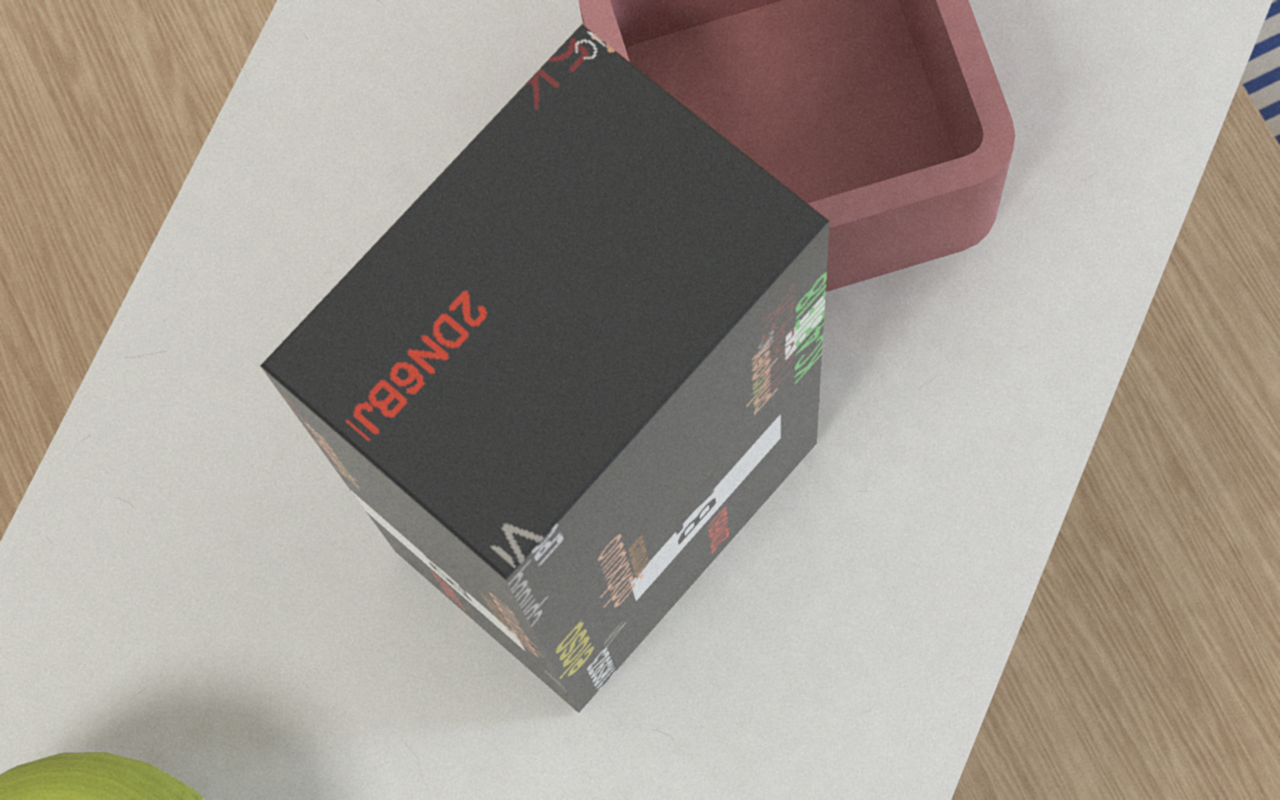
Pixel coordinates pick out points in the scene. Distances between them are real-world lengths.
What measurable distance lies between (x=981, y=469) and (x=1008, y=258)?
0.194 ft

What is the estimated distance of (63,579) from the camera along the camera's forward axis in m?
0.640

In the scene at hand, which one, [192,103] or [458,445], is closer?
[458,445]

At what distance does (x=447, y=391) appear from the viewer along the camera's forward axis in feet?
1.531

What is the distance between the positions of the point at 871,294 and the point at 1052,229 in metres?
0.052

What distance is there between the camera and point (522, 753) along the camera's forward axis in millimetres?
621

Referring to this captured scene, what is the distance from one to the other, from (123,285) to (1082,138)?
25.16 inches

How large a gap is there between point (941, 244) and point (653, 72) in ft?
0.310

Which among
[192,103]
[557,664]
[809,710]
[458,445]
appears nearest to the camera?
[458,445]

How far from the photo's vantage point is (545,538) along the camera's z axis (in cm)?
46.0

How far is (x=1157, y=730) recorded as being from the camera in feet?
3.581

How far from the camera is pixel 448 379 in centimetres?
46.7

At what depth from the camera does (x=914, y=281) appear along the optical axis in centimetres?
64.9

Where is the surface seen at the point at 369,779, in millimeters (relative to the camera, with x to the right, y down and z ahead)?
(-69, 97, 621)

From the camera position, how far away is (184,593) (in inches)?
25.09

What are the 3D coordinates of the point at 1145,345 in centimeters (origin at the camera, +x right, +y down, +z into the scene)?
(23.8, -2.6, 114.1)

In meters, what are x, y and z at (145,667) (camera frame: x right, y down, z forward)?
(-0.129, 0.070, 0.633)

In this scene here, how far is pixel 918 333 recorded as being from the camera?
0.645 metres

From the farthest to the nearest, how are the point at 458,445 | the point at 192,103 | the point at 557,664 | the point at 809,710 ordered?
the point at 192,103 > the point at 809,710 > the point at 557,664 > the point at 458,445

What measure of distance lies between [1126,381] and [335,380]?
72.7 cm

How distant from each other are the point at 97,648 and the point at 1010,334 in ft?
0.836

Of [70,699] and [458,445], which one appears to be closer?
[458,445]

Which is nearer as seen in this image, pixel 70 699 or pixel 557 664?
pixel 557 664
